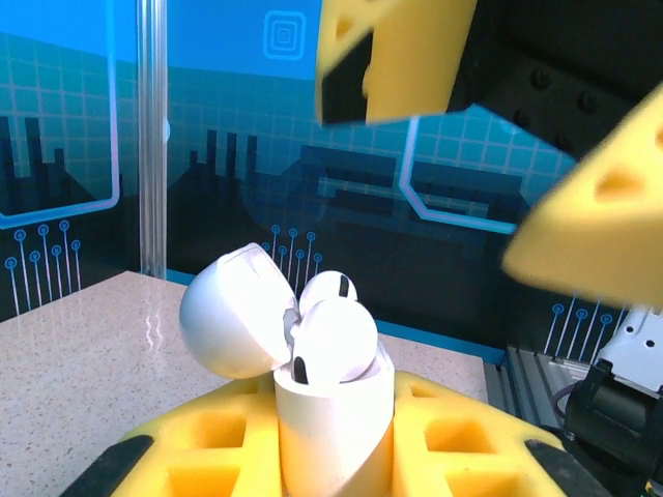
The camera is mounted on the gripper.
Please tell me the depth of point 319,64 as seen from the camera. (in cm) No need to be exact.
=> 9 cm.
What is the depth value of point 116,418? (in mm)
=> Close to 440 mm.
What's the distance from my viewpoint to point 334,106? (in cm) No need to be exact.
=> Estimated at 10 cm.
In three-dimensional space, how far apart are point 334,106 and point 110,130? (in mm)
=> My estimate is 753 mm.
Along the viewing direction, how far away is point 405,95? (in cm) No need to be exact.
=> The depth is 12 cm.
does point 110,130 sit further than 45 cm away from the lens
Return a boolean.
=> true
